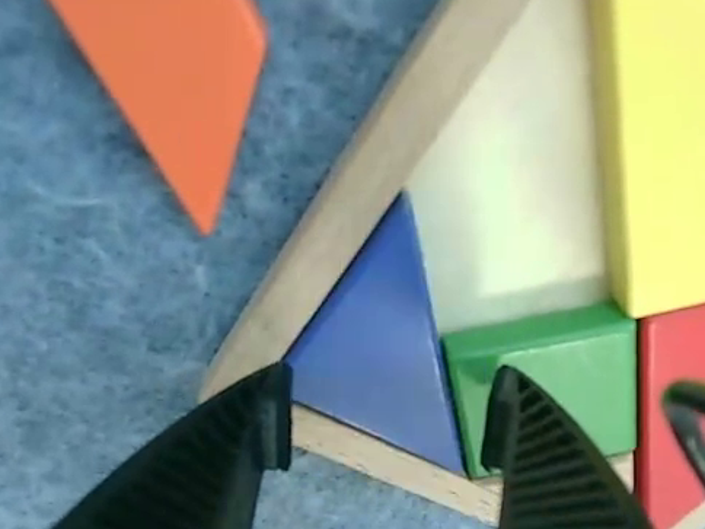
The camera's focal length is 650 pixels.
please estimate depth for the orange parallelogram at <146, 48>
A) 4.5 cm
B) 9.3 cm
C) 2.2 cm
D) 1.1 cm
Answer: B)
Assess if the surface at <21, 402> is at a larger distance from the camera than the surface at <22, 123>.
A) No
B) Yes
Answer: B)
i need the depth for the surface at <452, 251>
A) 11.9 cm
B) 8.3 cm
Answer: A)
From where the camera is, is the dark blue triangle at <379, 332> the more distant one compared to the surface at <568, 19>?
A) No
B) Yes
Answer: B)
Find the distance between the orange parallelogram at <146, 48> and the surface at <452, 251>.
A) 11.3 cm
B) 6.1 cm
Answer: B)
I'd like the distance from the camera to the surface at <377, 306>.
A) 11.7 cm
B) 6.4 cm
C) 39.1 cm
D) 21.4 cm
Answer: A)
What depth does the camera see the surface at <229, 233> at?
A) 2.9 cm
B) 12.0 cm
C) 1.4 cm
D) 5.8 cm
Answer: B)
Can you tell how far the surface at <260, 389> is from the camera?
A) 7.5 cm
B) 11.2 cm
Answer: B)
